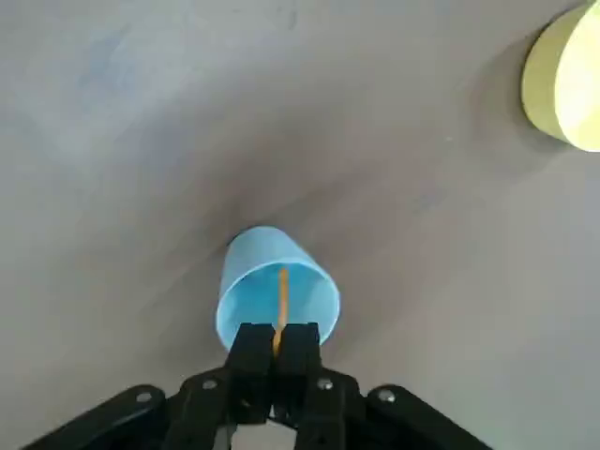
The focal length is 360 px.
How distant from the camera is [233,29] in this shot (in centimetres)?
23.7

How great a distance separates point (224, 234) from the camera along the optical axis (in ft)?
0.93

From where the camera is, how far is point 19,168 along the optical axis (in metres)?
0.23

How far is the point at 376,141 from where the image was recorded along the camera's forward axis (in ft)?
0.94

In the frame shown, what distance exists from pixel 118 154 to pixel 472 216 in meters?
0.30

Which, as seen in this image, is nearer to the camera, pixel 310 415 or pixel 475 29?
pixel 310 415

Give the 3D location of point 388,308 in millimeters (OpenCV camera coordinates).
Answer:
(82, 77, 348)

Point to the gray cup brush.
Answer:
[281, 305]

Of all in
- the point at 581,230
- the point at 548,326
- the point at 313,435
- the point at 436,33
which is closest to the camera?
the point at 313,435

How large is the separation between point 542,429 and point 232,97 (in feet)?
1.89

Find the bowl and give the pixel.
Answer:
(562,87)

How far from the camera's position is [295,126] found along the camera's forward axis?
0.878 ft

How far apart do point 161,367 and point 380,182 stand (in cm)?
24.1

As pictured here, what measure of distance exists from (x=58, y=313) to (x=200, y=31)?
0.745 feet

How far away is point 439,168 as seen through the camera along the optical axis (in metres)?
0.31

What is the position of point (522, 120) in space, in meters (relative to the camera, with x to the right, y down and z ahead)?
(0.193, -0.095, 0.315)

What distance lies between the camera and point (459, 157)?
0.31m

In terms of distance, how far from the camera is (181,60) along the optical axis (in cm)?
23.5
